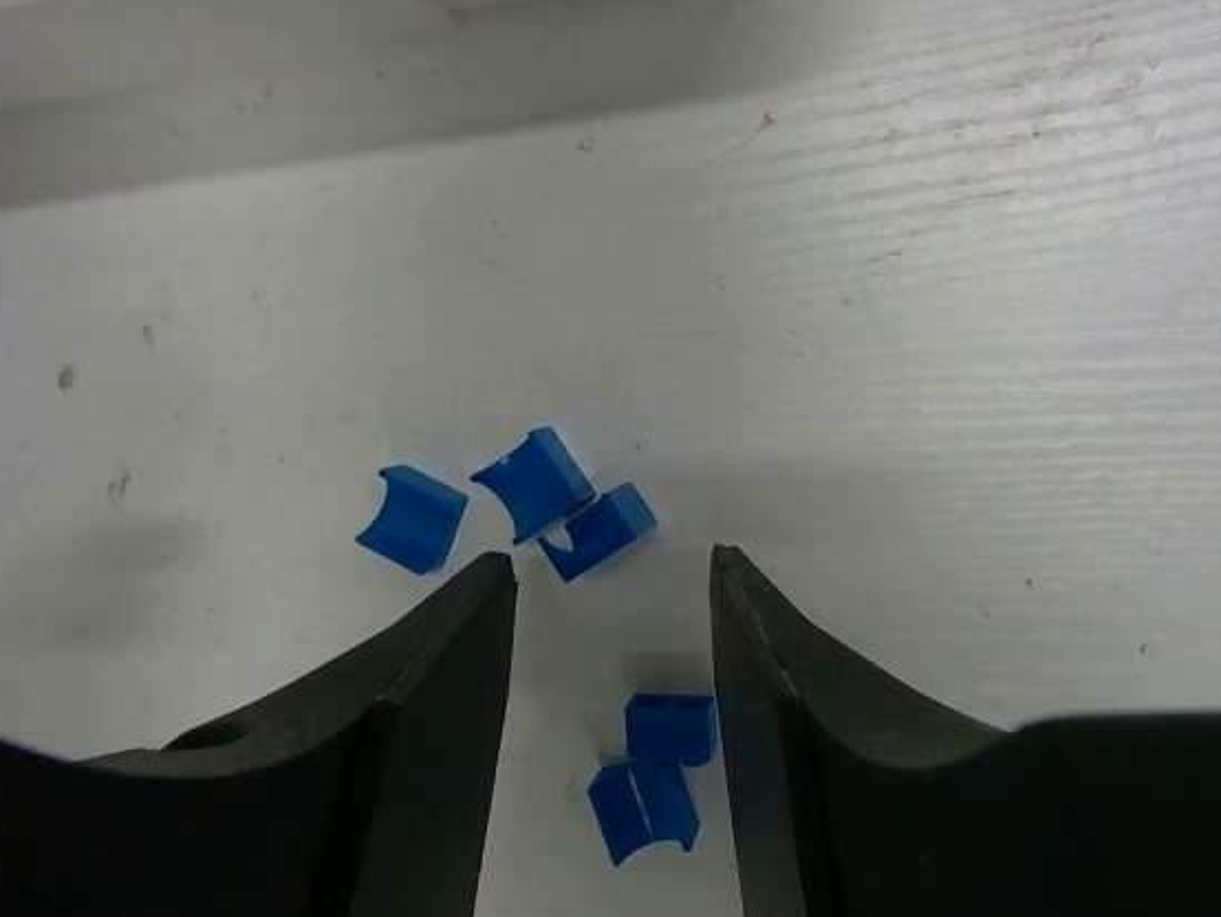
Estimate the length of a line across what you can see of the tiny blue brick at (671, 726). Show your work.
Actual span ≈ 1.2 cm
Opposite edges: (671, 695), (671, 761)
Span in pixels = 761 - 695 = 66 px
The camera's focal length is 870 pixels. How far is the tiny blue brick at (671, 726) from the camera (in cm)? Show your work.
Depth = focal length · actual span / span in pixels = 870 · 1.2 / 66 = 15.8 cm
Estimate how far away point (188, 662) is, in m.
0.192
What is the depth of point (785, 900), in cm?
7.1
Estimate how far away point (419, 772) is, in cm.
8.4
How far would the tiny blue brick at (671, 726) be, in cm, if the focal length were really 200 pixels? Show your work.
Depth = focal length · actual span / span in pixels = 200 · 1.2 / 66 = 3.6 cm
